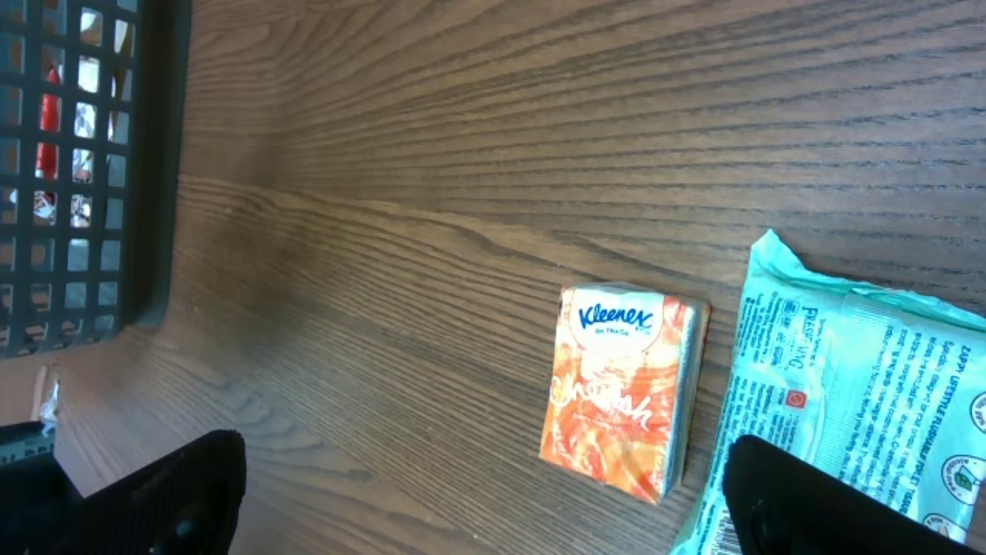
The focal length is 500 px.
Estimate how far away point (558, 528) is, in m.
0.229
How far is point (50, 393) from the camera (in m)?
0.701
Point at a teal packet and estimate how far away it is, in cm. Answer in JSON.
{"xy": [857, 387], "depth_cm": 14.3}
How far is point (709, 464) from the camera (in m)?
0.191
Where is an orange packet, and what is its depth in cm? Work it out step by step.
Pixel: (632, 329)
Endpoints: (605, 481), (637, 288)
Span in the image = √((637 − 605)² + (481 − 288)²) = 196 px
Physical span ≈ 7.4 cm
Distance = focal length × physical span / span in the image = 500 × 7.4 / 196 = 18.9 cm
